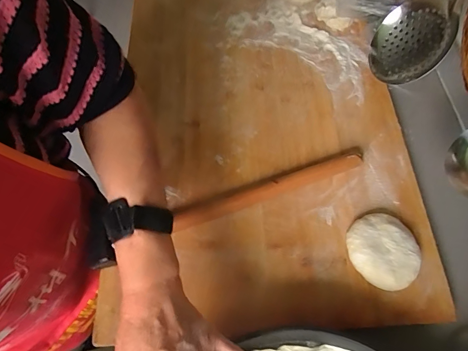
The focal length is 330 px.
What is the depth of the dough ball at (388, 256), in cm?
43.4
